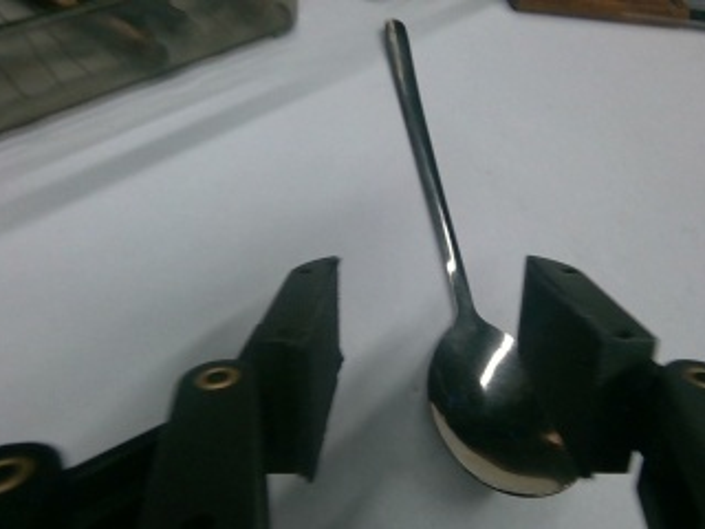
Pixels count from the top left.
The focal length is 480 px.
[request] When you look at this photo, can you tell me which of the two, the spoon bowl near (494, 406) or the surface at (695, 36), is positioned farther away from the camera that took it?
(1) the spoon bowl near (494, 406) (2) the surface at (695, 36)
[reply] 2
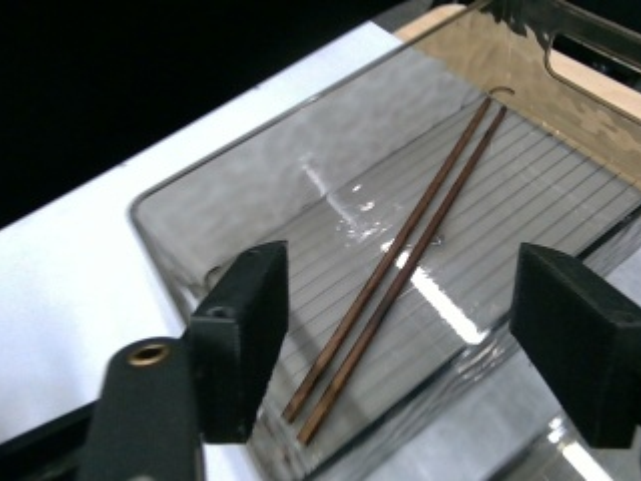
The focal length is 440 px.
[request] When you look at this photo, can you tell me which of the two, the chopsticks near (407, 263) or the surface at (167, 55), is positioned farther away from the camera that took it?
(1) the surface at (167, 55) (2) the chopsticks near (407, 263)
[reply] 1
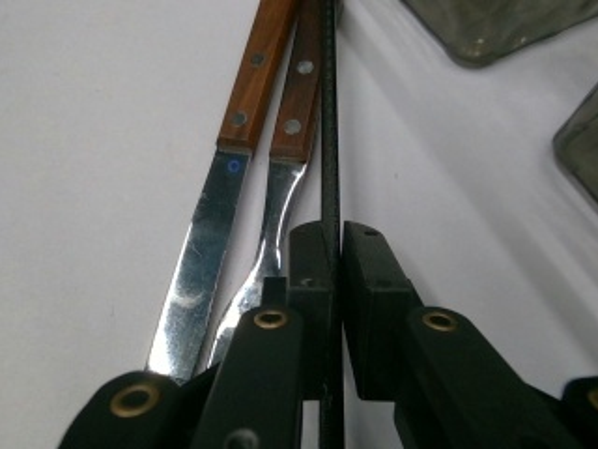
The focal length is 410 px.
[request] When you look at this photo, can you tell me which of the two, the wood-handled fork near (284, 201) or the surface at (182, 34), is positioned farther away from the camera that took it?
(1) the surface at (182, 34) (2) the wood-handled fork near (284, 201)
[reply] 1
